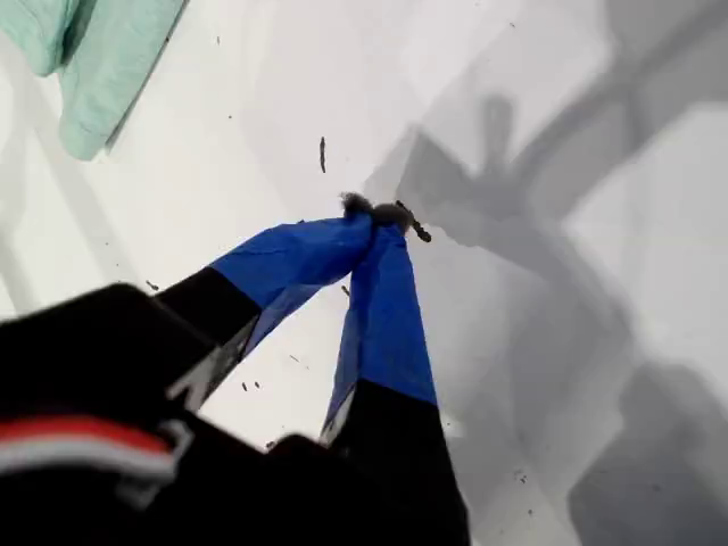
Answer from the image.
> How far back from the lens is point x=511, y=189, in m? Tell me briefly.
Point x=511, y=189 lies at roughly 0.164 meters from the camera.
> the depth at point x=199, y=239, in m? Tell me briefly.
The distance from the camera to point x=199, y=239 is 0.253 meters.
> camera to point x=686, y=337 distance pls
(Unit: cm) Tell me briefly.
The depth of point x=686, y=337 is 14.5 centimeters.
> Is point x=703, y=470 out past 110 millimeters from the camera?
yep
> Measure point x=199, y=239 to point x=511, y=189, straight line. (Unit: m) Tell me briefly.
The 3D distance between point x=199, y=239 and point x=511, y=189 comes to 0.148 meters.
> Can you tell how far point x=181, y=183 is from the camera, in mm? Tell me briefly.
The distance from the camera to point x=181, y=183 is 253 millimeters.
